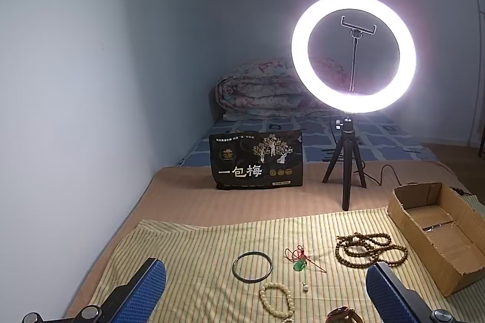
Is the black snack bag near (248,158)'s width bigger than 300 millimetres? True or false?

False

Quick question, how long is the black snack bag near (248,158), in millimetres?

231 millimetres

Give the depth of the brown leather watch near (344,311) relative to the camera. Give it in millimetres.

297 millimetres

